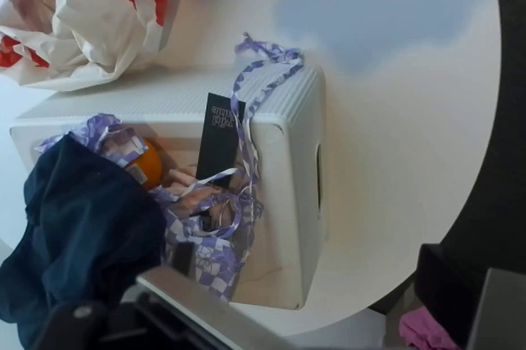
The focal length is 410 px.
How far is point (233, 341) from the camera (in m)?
0.087
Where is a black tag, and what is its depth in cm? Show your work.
Position in the image: (217, 138)
Edges: (215, 174), (226, 97)
Size in the image = sqrt((226 - 215)^2 + (174 - 97)^2) = 78 px
Real size ≈ 8.0 cm
Distance from the camera = focal length * real size / size in the image = 410 * 8.0 / 78 = 42.1 cm
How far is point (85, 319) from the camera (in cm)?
10.0
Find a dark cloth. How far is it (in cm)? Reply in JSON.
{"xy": [91, 220], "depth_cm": 35.3}
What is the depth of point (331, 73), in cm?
51.6
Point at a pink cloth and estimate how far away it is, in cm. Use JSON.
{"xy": [430, 333], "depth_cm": 123.6}
